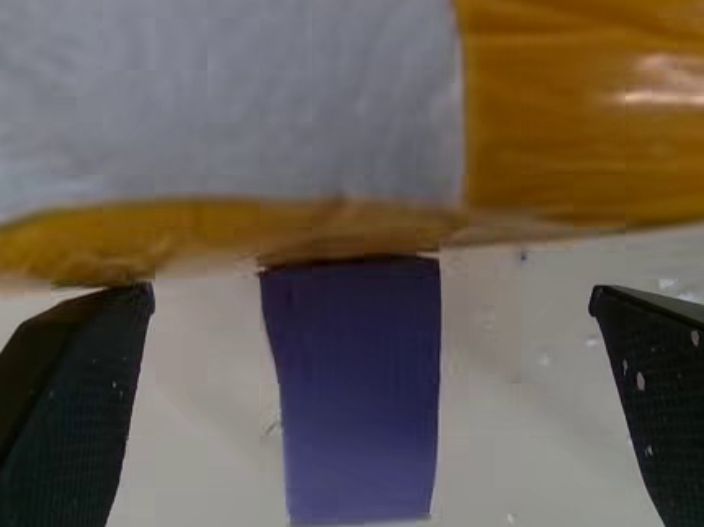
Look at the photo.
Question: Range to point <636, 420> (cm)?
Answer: I'd estimate 9.3 centimeters.

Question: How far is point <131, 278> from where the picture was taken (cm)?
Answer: I'd estimate 8.8 centimeters.

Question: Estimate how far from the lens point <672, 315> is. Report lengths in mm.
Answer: The camera is 86 millimeters from point <672, 315>.

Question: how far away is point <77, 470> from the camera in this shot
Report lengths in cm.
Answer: Close to 6.9 centimeters.

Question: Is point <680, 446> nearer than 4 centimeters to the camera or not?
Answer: no

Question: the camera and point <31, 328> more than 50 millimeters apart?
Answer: yes

